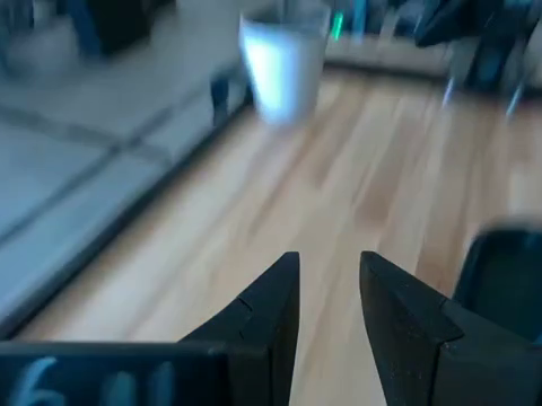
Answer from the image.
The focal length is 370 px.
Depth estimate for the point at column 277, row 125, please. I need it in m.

0.598 m

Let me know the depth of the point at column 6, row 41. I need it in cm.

312.1 cm

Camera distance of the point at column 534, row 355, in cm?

3.6 cm

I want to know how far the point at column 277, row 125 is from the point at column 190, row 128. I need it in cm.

189.1 cm

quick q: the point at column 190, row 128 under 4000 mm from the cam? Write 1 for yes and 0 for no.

1

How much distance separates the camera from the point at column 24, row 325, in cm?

35.7 cm

